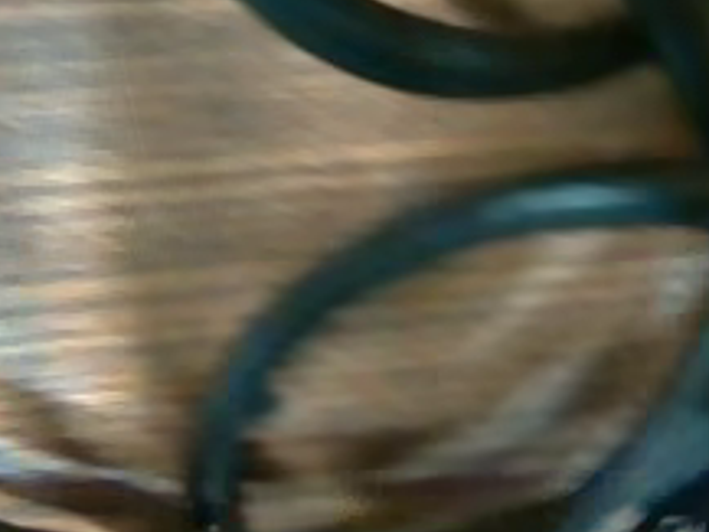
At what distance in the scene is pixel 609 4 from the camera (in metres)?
0.11

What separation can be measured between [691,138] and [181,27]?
0.06 meters

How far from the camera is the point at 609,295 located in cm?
12.4

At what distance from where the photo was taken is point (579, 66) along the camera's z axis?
0.11 m

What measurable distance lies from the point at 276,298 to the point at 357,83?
0.03m

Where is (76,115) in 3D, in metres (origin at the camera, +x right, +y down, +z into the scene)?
(-0.027, -0.015, 0.108)

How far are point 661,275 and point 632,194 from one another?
21 mm

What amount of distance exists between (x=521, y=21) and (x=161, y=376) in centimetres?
5.5

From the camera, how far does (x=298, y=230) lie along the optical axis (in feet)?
0.38

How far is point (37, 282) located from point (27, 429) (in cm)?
1.8

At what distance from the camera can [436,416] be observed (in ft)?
0.42

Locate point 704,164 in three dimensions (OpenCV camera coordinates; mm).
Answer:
(40, -12, 118)

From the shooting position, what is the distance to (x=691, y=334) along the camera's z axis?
127mm

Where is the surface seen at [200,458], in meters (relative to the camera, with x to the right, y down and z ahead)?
(-0.017, 0.022, 0.123)

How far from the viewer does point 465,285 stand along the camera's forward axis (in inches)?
4.74

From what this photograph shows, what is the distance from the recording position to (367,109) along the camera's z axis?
4.38 inches

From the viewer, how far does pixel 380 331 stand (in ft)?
0.40

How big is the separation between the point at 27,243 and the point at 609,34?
6.4 cm
